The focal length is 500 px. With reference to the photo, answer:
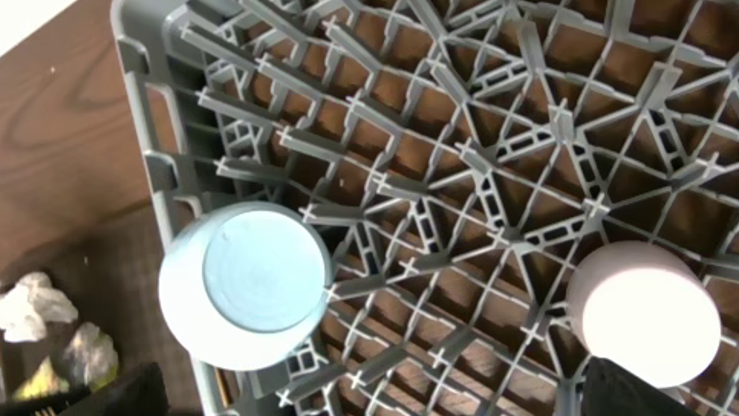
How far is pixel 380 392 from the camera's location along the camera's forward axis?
1.218 ft

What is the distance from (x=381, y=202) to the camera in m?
0.379

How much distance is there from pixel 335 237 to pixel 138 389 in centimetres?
30.3

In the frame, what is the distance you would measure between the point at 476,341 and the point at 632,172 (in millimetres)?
154

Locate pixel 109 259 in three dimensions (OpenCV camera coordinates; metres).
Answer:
(-0.259, 0.051, 0.498)

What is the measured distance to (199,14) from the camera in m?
0.419

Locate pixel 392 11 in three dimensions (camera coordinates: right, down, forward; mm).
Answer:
(18, -148, 378)

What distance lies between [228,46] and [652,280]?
0.337 m

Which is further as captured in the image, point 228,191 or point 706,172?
point 228,191

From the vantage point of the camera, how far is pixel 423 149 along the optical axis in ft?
1.230

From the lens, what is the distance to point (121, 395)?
3.28 inches

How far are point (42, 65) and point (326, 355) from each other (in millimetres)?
462

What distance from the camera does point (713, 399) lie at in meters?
0.289

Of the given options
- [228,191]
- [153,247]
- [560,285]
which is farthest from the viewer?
[153,247]

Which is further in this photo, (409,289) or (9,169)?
(9,169)

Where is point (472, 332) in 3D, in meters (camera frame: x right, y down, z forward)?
(0.072, 0.087, 0.343)

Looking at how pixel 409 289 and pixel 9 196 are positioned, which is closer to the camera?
pixel 409 289

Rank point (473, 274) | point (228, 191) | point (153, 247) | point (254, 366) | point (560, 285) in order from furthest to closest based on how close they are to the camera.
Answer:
point (153, 247), point (228, 191), point (473, 274), point (560, 285), point (254, 366)

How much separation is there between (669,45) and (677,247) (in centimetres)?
12.5

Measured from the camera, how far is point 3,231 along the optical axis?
1.870ft

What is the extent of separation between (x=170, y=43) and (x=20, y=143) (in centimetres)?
28.2

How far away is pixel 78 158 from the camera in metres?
0.529

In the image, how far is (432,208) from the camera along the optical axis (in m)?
0.360
